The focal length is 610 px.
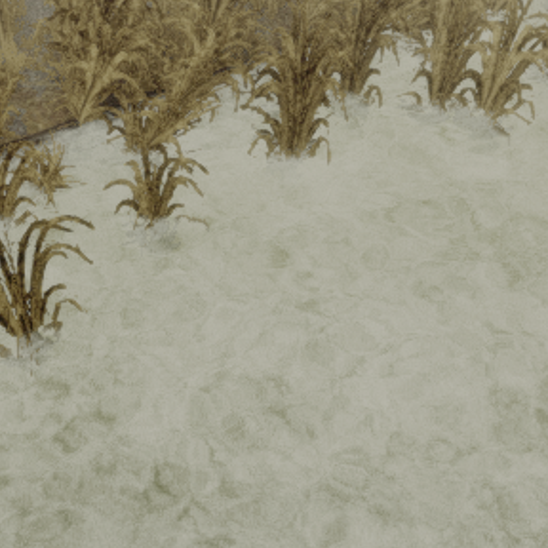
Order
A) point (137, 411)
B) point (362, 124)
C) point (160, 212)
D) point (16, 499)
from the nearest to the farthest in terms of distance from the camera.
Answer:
1. point (16, 499)
2. point (137, 411)
3. point (160, 212)
4. point (362, 124)

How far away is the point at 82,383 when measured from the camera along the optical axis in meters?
4.39

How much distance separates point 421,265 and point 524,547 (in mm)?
2326

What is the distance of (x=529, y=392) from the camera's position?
16.2 feet

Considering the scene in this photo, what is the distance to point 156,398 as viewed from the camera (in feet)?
14.4

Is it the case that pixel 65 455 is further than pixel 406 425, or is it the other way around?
pixel 406 425

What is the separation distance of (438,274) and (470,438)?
1.56m

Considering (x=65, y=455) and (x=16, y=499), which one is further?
(x=65, y=455)

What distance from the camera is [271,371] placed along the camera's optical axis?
472 cm

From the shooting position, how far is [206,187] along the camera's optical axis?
20.3 ft

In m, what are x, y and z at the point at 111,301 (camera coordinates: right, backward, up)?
(-1.38, -4.96, -0.22)

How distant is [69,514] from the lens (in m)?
3.74

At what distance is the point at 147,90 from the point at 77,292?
2514 mm

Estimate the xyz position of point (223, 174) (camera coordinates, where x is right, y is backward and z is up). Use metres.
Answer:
(-0.57, -6.38, 1.07)

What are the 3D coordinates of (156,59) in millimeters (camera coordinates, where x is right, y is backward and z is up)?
(-1236, -6081, 2260)

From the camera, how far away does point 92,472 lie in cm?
395

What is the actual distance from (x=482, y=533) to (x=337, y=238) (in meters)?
2.61

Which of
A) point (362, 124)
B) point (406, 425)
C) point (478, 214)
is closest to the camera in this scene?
point (406, 425)

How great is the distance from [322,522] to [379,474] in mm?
519

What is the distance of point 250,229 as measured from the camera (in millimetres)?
5825

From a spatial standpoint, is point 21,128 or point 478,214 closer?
point 21,128

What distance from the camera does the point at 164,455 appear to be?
13.5ft

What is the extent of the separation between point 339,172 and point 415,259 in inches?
54.1
